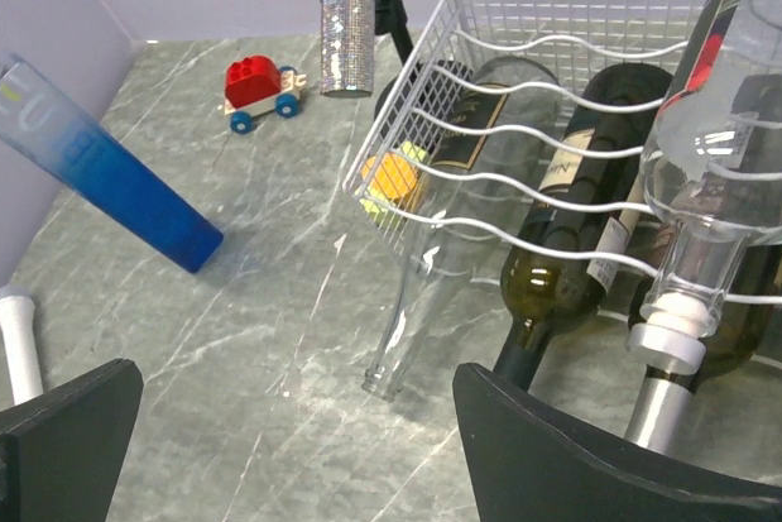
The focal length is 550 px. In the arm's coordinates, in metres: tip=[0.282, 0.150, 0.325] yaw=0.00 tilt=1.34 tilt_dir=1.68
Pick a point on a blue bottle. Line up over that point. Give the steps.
Blue bottle: at (15, 101)
Going straight down, the gripper lands at: (492, 493)
Error right in the picture: about -0.279 m
Error up in the picture: about 0.277 m
Picture right, in the arm's axes = (cos(yaw), sin(yaw)) = (cos(0.00), sin(0.00)) = (1.000, 0.000)
Picture up, in the arm's axes = (-sin(yaw), cos(yaw)) = (0.000, 1.000)
Move = error right * picture right + error up * picture up = -0.279 * (1.000, 0.000) + 0.277 * (0.000, 1.000) = (-0.279, 0.277) m
Target = tip + move = (0.282, 0.150) + (-0.279, 0.277) = (0.003, 0.427) m
Distance to move = sqrt((-0.279)^2 + 0.277^2) = 0.393 m
Already lined up (within 0.02 m)? 0.393 >= 0.02, so no
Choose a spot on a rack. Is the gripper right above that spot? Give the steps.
Rack: at (577, 38)
Going straight down, the gripper lands at: (492, 493)
Error right in the picture: about 0.123 m
Error up in the picture: about 0.302 m
Picture right, in the arm's axes = (cos(yaw), sin(yaw)) = (cos(0.00), sin(0.00)) = (1.000, 0.000)
Picture up, in the arm's axes = (-sin(yaw), cos(yaw)) = (0.000, 1.000)
Move = error right * picture right + error up * picture up = 0.123 * (1.000, 0.000) + 0.302 * (0.000, 1.000) = (0.123, 0.302) m
Target = tip + move = (0.282, 0.150) + (0.123, 0.302) = (0.405, 0.452) m
Distance to move = sqrt(0.123^2 + 0.302^2) = 0.326 m
Lined up (within 0.02 m)? 0.326 >= 0.02, so no
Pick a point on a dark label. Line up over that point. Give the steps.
Dark label: at (473, 114)
Going straight down, the gripper lands at: (492, 493)
Error right in the picture: about 0.039 m, ignoring height (the point only appears left of the landing spot because of the viewpoint)
Error up in the picture: about 0.281 m
Picture right, in the arm's axes = (cos(yaw), sin(yaw)) = (cos(0.00), sin(0.00)) = (1.000, 0.000)
Picture up, in the arm's axes = (-sin(yaw), cos(yaw)) = (0.000, 1.000)
Move = error right * picture right + error up * picture up = 0.039 * (1.000, 0.000) + 0.281 * (0.000, 1.000) = (0.039, 0.281) m
Target = tip + move = (0.282, 0.150) + (0.039, 0.281) = (0.321, 0.431) m
Distance to move = sqrt(0.039^2 + 0.281^2) = 0.284 m
Already lined up (within 0.02 m)? 0.284 >= 0.02, so no
